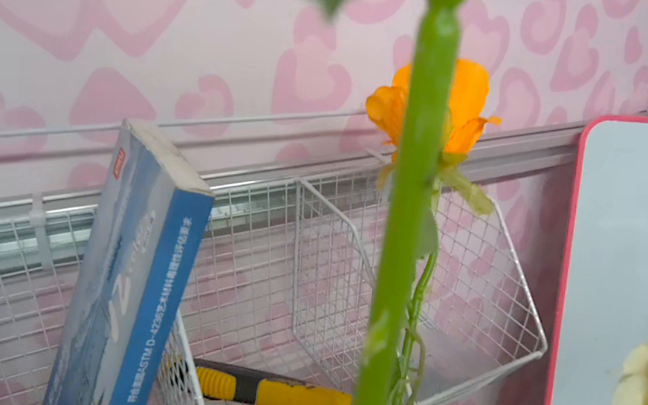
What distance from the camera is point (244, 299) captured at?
405mm

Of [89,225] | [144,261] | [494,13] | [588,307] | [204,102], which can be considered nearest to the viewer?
[144,261]

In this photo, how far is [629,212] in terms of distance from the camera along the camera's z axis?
473mm

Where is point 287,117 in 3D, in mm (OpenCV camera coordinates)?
(-26, -58, 387)

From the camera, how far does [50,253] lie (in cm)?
29.6

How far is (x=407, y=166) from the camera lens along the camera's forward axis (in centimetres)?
6.1

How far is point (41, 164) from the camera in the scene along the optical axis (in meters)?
0.319

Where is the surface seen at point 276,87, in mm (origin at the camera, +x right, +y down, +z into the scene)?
(-33, -76, 376)

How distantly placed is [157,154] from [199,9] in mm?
149

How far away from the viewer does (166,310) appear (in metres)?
0.212

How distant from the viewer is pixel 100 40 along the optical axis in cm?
32.0

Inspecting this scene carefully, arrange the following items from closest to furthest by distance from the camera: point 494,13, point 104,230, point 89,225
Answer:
point 104,230 → point 89,225 → point 494,13

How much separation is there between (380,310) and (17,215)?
0.915 ft

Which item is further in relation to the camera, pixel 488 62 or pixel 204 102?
pixel 488 62

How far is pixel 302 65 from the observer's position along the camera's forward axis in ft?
1.253

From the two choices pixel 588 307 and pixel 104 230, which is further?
pixel 588 307

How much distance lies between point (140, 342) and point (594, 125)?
1.456 ft

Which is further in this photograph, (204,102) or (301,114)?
(301,114)

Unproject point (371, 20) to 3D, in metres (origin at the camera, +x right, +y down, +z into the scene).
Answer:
(0.038, -0.129, 0.399)

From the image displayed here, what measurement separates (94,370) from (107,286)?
0.124ft

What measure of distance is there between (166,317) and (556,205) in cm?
48.1

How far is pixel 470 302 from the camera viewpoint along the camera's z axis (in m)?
0.531

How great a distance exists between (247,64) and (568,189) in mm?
397
